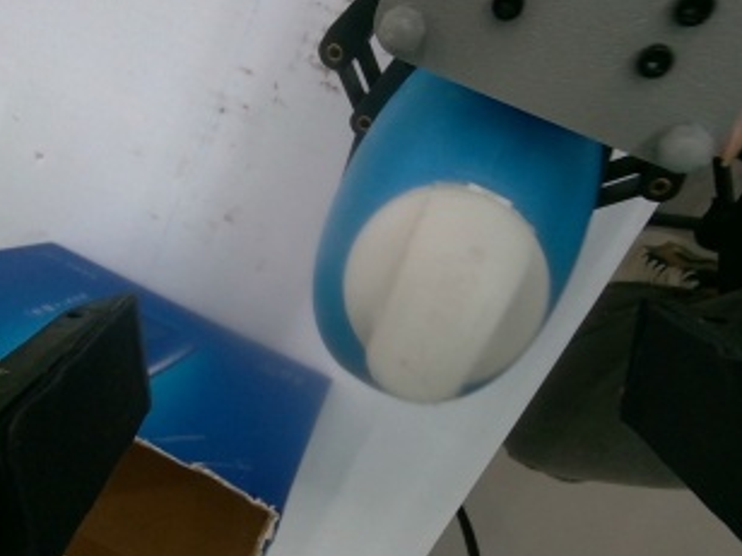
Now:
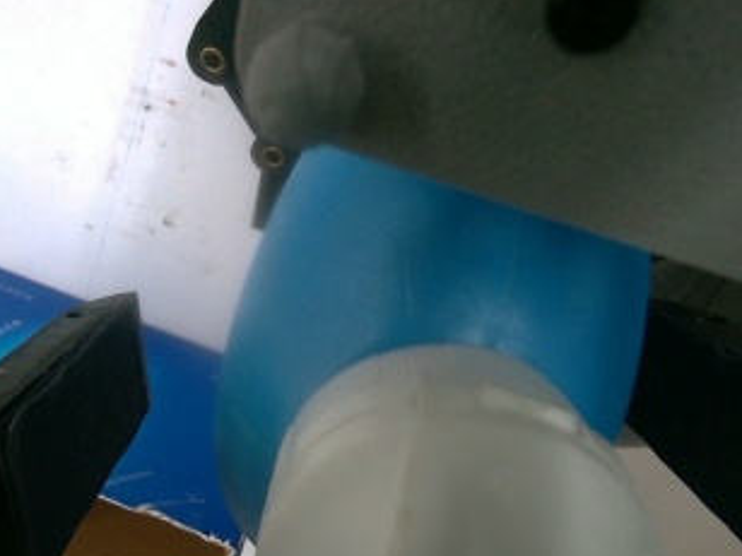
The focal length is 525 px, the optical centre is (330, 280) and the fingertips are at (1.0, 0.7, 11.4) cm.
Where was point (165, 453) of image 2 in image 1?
[214, 421]
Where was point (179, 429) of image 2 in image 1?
[228, 405]
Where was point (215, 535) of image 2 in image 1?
[261, 498]
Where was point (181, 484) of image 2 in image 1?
[230, 451]
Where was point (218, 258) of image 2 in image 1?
[271, 256]
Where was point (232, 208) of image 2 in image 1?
[288, 209]
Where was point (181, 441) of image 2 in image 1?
[230, 415]
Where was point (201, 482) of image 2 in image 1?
[248, 452]
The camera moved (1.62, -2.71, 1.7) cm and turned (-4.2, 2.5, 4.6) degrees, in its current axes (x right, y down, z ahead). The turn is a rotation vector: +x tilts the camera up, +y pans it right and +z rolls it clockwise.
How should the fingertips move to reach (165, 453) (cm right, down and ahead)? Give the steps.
Same point in image 1: (214, 421)
Lens distortion: small
With the camera's turn undone = (214, 421) rotated by (4.2, -2.5, -4.6) degrees = (202, 391)
Shift in y = 391 - 453 = -62 px
Pixels from centre = 391 - 280 = 111 px
Depth = (focal length · move down - pixels from centre · move ahead) / shift = (525 · (-2.71) - 111 · 1.7) / (-62) = (-1422.75 - 188.7) / (-62) = -1611.45 / (-62) = 26.0 cm
Right of the camera ≈ -8.3 cm
Down from the camera ≈ 8.7 cm
Offset = (right, down, depth) - fingertips = (-8.3, 8.7, 26.0) - (1.0, 0.7, 11.4) = (-9.3, 8.0, 14.6) cm
Between the fingers? no
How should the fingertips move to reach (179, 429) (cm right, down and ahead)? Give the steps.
Same point in image 1: (228, 405)
Lens distortion: small
With the camera's turn undone = (228, 405) rotated by (4.2, -2.5, -4.6) degrees = (215, 375)
Shift in y = 375 - 429 = -54 px
Pixels from centre = 375 - 280 = 95 px
Depth = (focal length · move down - pixels from centre · move ahead) / shift = (525 · (-2.71) - 95 · 1.7) / (-54) = (-1422.75 - 161.5) / (-54) = -1584.25 / (-54) = 29.3 cm
Right of the camera = (x - centre x) · depth / focal length = (179 - 330) · 29.3 / 525 = -8.4 cm
Down from the camera = (y - centre y) · depth / focal length = (429 - 280) · 29.3 / 525 = 8.3 cm
Offset = (right, down, depth) - fingertips = (-8.4, 8.3, 29.3) - (1.0, 0.7, 11.4) = (-9.4, 7.6, 17.9) cm
Between the fingers? no
